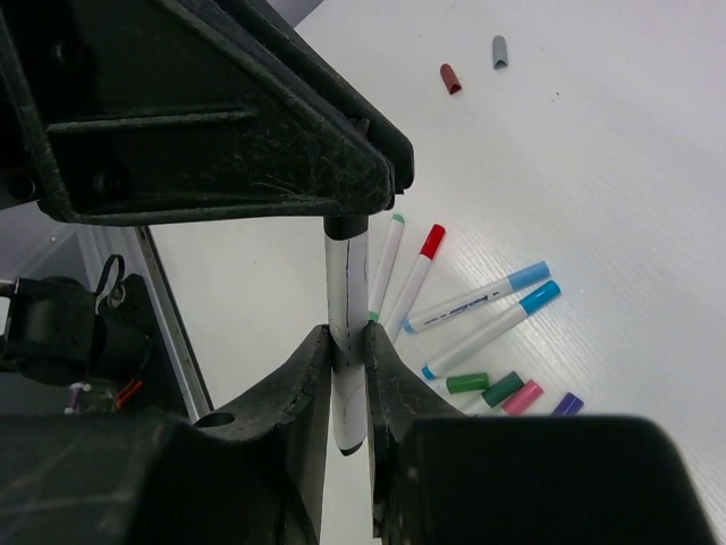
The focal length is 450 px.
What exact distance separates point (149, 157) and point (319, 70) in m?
0.05

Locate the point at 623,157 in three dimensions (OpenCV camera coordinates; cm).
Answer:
(19.9, -9.2, 34.3)

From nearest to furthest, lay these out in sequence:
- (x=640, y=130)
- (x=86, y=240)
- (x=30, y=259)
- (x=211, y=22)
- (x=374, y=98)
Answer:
(x=211, y=22), (x=640, y=130), (x=374, y=98), (x=86, y=240), (x=30, y=259)

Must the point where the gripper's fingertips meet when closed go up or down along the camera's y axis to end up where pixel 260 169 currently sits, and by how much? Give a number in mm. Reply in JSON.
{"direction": "up", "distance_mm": 44}

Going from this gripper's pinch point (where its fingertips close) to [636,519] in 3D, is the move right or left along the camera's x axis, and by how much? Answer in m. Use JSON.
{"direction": "right", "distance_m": 0.024}

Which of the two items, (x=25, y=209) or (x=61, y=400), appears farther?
(x=25, y=209)

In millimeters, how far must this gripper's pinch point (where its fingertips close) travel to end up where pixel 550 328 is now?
229

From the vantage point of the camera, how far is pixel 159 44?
0.10m

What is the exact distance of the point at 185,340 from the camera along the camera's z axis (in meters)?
0.48

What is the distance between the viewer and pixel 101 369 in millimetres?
436

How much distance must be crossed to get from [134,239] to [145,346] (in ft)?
0.51

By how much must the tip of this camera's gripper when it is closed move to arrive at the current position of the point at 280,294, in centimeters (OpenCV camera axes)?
(-7.8, -0.1, 29.2)

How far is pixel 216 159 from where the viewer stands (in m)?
0.11

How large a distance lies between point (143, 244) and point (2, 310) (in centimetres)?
20.2

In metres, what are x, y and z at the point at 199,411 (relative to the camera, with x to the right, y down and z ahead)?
(-0.162, 0.132, 0.435)

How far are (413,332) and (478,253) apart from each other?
0.08m

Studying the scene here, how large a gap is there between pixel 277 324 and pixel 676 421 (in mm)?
323

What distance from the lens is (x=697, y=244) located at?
0.30 meters

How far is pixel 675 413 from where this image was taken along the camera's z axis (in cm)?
28.1

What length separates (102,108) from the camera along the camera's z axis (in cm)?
10.7

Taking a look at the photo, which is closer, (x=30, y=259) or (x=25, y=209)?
(x=25, y=209)

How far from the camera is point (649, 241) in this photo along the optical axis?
1.042 feet

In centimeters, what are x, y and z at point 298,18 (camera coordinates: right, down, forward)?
(-8.7, -33.6, 58.2)

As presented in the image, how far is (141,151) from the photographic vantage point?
11.0 cm

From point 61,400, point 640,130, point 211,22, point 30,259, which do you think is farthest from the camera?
point 30,259

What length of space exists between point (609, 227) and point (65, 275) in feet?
2.16

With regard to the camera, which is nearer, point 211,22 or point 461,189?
point 211,22
